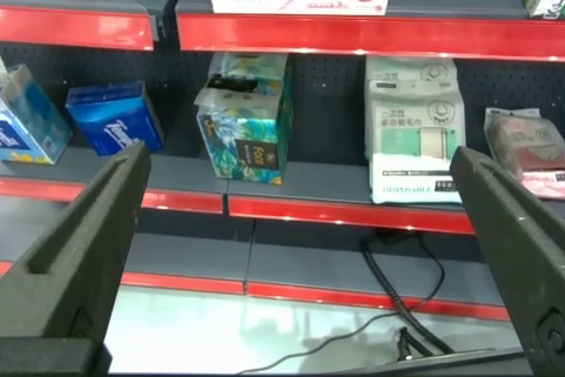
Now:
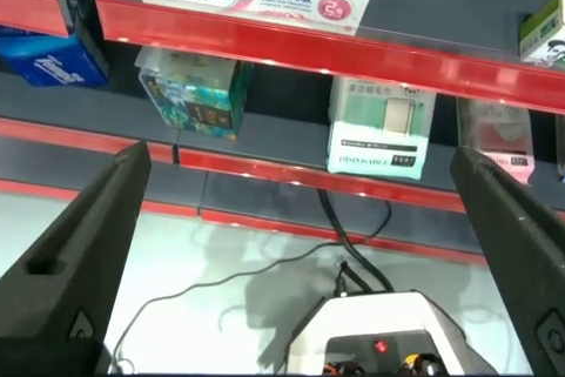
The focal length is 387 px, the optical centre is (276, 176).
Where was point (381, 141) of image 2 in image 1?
[420, 168]
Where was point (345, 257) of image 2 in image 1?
[404, 326]
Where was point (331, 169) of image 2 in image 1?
[377, 200]
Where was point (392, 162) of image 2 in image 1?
[436, 188]
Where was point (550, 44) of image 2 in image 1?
out of view
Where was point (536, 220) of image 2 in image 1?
on the gripper
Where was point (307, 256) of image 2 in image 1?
[361, 331]
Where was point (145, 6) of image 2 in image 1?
[216, 15]
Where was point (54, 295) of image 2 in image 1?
on the gripper
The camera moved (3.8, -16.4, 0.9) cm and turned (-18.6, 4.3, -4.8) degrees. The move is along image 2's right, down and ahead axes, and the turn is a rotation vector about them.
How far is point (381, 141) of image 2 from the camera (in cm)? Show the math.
Same point in image 1: (420, 168)
Lens distortion: small
With the camera's turn undone = (420, 168) rotated by (18.6, -4.3, 4.8) degrees = (400, 51)
Disparity in y = 51 - 141 = -90 px
Pixels from centre = 51 - 176 = -125 px
Depth = (focal length * move down - pixels from centre * move ahead) / disparity = (387 * (-16.4) - (-125) * 0.9) / (-90) = (-6346.8 - (-112.5)) / (-90) = -6234.3 / (-90) = 69.3 cm
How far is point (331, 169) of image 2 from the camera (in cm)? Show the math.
Same point in image 1: (377, 200)
Lens distortion: small
With the camera's turn undone = (377, 200) rotated by (18.6, -4.3, 4.8) degrees = (352, 80)
Disparity in y = 80 - 169 = -89 px
Pixels from centre = 80 - 176 = -96 px
Depth = (focal length * move down - pixels from centre * move ahead) / disparity = (387 * (-16.4) - (-96) * 0.9) / (-89) = (-6346.8 - (-86.4)) / (-89) = -6260.4 / (-89) = 70.3 cm
